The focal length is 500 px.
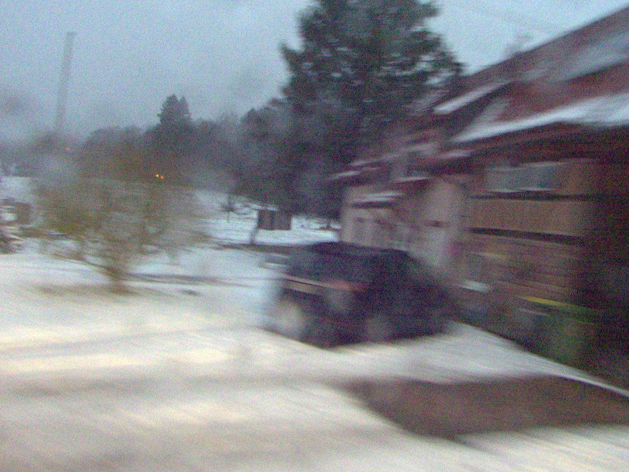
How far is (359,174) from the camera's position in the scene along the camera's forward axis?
824 inches

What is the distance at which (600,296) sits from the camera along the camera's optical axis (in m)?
9.39

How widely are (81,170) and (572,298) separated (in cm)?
981

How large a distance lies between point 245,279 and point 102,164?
22.8 ft

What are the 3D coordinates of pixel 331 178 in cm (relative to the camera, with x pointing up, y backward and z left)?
(278, -2531, -84)

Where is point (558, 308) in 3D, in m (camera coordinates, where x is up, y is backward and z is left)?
(-1.31, -9.32, -4.61)

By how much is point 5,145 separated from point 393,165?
496 inches

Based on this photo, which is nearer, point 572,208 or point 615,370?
point 615,370

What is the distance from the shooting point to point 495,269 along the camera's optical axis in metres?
12.4

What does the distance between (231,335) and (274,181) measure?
882 inches

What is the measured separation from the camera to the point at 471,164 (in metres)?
13.6

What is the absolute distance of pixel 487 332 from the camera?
11371 mm

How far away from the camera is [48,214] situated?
9223mm

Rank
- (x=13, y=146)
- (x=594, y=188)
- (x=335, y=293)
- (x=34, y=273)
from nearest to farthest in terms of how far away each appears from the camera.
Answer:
(x=335, y=293), (x=594, y=188), (x=34, y=273), (x=13, y=146)

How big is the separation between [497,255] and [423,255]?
3.72m

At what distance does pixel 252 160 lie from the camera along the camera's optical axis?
93.5ft

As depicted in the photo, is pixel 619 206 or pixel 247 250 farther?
pixel 247 250

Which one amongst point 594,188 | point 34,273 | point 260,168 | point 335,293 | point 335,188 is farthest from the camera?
point 260,168

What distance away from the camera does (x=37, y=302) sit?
8170 mm

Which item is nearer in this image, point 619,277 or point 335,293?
point 335,293

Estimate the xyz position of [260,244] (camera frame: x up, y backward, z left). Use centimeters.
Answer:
(-56, -3415, 367)

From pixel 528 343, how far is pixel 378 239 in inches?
409

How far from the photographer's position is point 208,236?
974 cm
